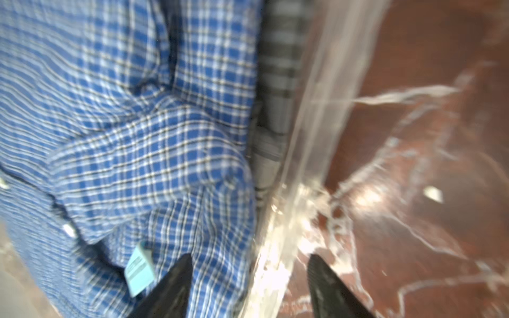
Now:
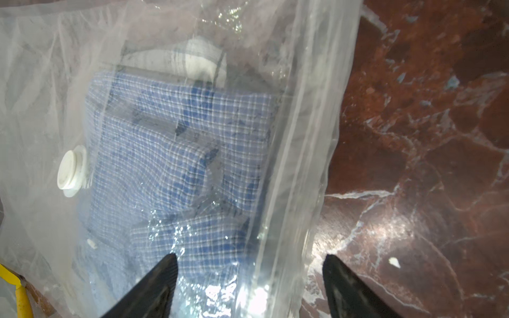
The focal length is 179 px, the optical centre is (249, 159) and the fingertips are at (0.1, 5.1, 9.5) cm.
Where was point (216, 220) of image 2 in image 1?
[175, 117]
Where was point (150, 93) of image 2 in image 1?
out of view
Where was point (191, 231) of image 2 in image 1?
[136, 142]
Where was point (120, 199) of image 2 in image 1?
[25, 103]
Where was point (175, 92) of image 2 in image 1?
out of view
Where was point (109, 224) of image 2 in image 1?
[19, 148]
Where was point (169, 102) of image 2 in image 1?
out of view
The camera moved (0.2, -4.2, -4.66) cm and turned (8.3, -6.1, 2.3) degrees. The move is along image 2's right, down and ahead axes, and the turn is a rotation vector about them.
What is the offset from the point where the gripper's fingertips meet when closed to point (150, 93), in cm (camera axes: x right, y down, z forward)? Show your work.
In image 1: out of view, so can't triangulate
Estimated depth ≈ 13.5 cm
Right of the camera ≈ -7.5 cm
Down from the camera ≈ -4.7 cm
From the fingertips = (right, down, depth) - fingertips = (-7.5, -4.7, 13.5) - (0.1, 5.1, 9.5) = (-7.6, -9.8, 4.0) cm
Between the fingers? no
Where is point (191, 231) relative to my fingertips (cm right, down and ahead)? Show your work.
In image 1: (136, 142)
Lens distortion: small, but non-square pixels can throw off triangulation
Estimated depth ≈ 12.9 cm
Right of the camera ≈ -4.2 cm
Down from the camera ≈ 4.8 cm
From the fingertips = (right, down, depth) - fingertips = (-4.2, 4.8, 12.9) - (0.1, 5.1, 9.5) = (-4.3, -0.3, 3.4) cm
Between the fingers? no
